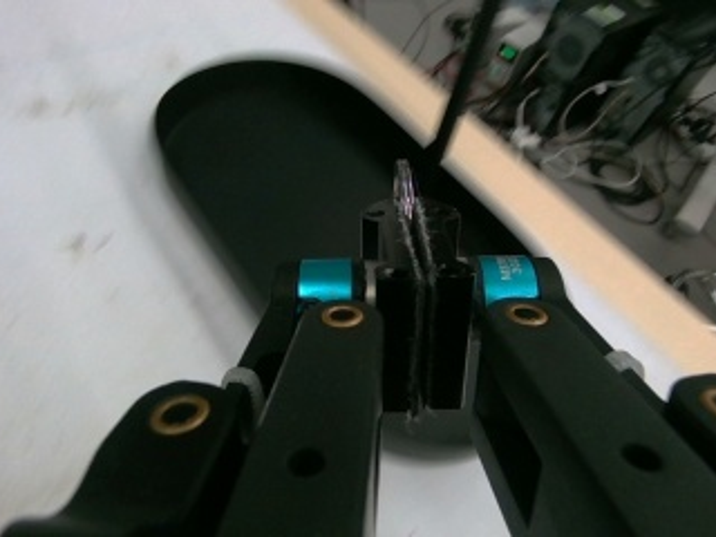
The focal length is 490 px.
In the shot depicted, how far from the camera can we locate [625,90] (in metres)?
1.40

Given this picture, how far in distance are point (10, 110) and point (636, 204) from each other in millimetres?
1532

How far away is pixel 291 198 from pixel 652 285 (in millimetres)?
256

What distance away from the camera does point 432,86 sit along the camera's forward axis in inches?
16.51

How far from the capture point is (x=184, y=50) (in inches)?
15.21

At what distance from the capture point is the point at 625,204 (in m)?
1.42

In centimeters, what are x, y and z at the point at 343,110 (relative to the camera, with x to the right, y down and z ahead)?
(-1.0, -11.5, 35.5)

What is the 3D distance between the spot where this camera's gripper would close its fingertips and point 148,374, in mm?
168

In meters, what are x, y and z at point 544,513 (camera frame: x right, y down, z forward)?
(0.023, 0.031, 0.060)

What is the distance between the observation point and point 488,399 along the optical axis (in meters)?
0.08

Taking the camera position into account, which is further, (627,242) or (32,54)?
(627,242)

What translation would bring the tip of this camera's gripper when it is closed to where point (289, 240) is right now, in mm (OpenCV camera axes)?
(-51, -23, 177)

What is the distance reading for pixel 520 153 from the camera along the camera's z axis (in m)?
1.46

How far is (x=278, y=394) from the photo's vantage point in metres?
0.06

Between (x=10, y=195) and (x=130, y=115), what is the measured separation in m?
0.09

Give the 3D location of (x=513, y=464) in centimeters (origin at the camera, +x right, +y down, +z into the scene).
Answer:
(2.4, 3.0, 7.3)

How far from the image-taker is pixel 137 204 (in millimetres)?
290

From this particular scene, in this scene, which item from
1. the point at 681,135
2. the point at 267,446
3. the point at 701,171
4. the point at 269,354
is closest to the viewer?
the point at 267,446

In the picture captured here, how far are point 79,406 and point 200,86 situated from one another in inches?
8.61

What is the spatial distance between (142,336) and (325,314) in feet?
0.64

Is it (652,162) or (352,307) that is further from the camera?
(652,162)

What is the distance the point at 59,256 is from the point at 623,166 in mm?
1626

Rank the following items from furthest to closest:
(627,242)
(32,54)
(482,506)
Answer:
1. (627,242)
2. (32,54)
3. (482,506)

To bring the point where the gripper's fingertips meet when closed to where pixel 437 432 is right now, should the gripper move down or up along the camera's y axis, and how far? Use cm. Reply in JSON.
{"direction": "down", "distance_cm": 6.9}

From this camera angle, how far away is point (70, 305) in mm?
246

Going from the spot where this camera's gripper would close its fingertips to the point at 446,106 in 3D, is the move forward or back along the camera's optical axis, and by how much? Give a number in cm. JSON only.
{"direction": "forward", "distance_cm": 15.4}
